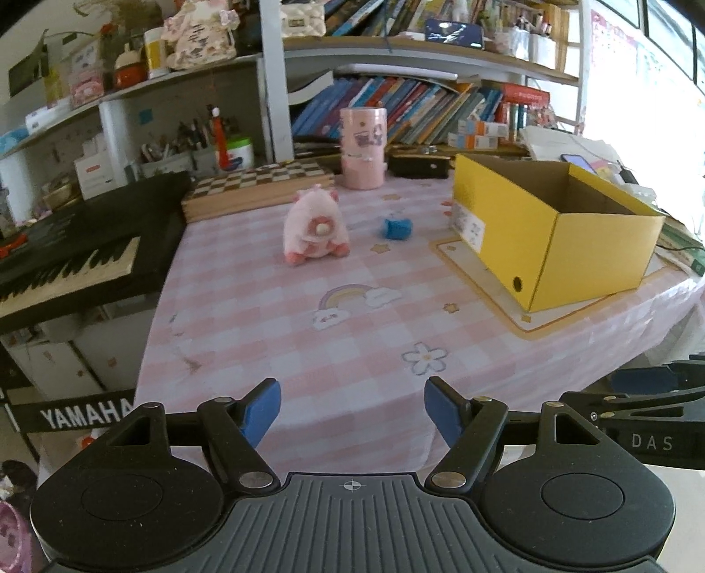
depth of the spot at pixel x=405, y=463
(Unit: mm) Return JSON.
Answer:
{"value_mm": 338}
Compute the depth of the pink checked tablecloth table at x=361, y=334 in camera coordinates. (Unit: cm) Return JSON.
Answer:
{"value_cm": 31.0}
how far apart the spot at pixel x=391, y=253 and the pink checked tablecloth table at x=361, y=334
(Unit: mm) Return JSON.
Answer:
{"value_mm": 156}
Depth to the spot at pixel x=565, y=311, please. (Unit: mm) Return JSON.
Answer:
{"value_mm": 321}
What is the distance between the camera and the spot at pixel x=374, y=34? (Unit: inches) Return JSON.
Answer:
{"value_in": 23.9}
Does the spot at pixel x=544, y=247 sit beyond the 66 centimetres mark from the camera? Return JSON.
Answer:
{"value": false}
